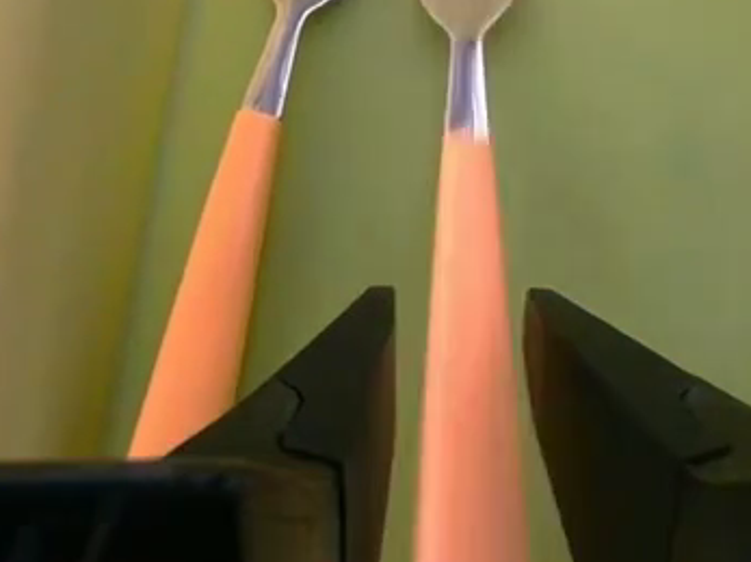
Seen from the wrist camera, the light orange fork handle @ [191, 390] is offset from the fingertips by two inches left.
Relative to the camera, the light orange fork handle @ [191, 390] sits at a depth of five inches.
